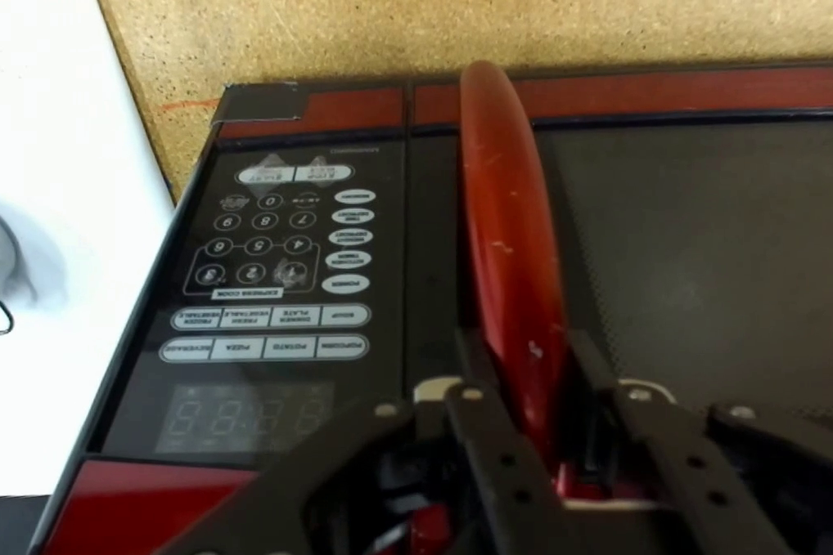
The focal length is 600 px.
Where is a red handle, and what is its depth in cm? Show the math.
Position in the image: (507, 220)
Opposite edges: (473, 272), (558, 259)
Size in pixels = sqrt((558 - 473)**2 + (272 - 259)**2) = 86 px
Actual size ~ 2.4 cm
Depth = focal length * actual size / size in pixels = 600 * 2.4 / 86 = 16.7 cm
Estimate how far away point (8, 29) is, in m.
0.324
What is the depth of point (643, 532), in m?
0.091
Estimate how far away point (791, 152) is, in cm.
26.6
